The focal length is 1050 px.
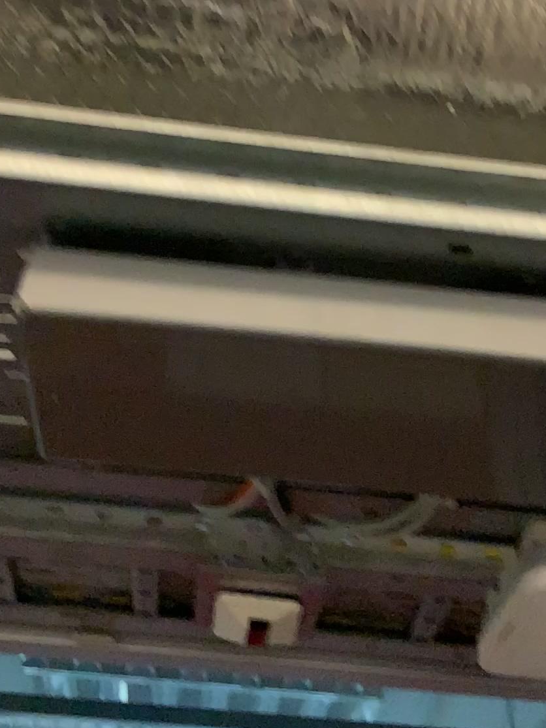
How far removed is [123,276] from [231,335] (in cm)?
8

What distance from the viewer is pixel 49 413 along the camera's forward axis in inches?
28.5

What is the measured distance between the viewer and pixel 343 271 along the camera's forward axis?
0.67m

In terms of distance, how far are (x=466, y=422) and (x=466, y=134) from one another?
0.20 metres

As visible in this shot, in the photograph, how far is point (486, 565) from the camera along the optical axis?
3.36ft

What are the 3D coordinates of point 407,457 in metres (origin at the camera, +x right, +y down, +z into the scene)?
(0.09, 0.06, 0.73)

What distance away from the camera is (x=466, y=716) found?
2.72 meters

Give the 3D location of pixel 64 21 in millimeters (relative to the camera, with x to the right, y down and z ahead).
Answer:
(-152, -249, 750)

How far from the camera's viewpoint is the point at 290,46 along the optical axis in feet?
2.47

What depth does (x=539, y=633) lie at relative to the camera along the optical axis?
0.98 metres

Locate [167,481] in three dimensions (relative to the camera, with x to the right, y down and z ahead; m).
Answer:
(-0.09, 0.10, 0.88)

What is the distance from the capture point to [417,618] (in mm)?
1147

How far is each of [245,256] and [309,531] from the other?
1.33ft

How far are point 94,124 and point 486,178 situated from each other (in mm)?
258

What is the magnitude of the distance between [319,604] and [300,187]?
0.63 metres

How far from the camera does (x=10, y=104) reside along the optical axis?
0.74 metres

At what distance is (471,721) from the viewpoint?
2.75 metres
